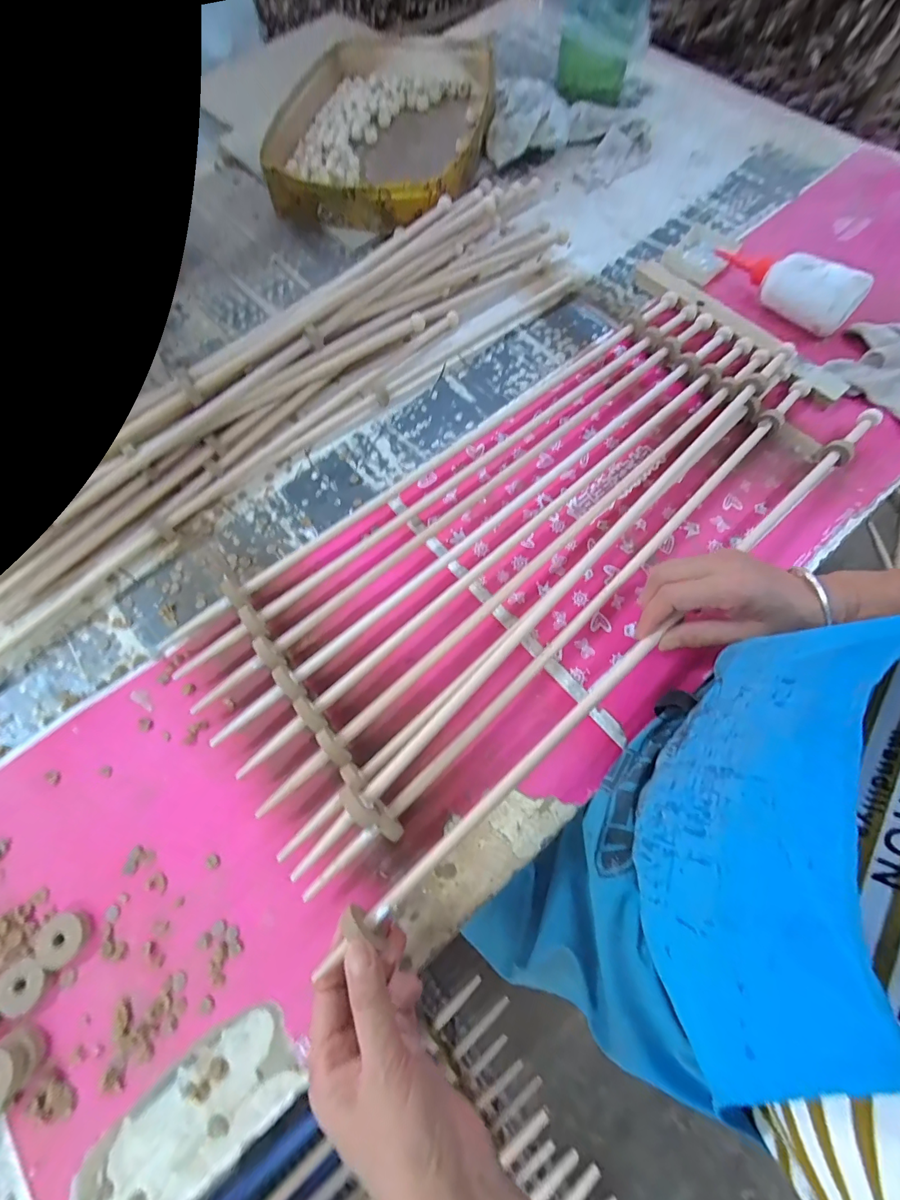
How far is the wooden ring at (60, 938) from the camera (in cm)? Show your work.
Edges: (85, 914), (37, 962)
Physical span ~ 5.2 cm
Span in pixels = sqrt((85 - 37)**2 + (962 - 914)**2) = 68 px
Focal length ~ 430 px
Distance = focal length * physical span / span in pixels = 430 * 5.2 / 68 = 32.9 cm
